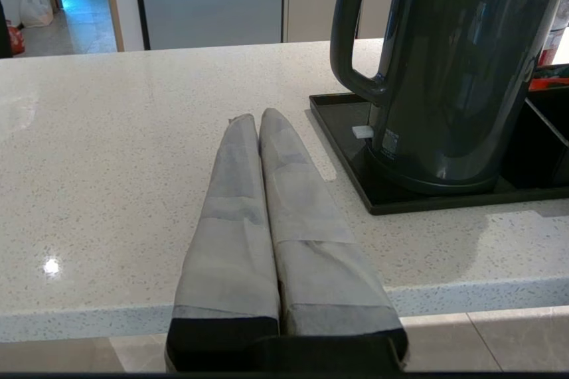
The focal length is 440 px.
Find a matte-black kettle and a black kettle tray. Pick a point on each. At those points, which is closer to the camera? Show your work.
Matte-black kettle: at (456, 48), depth ≈ 37.0 cm
Black kettle tray: at (343, 135), depth ≈ 56.1 cm
Compare the depths: 37.0 < 56.1
Closer to the camera: matte-black kettle
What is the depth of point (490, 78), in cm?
37.6
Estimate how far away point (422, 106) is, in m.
0.410
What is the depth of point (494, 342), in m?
1.250
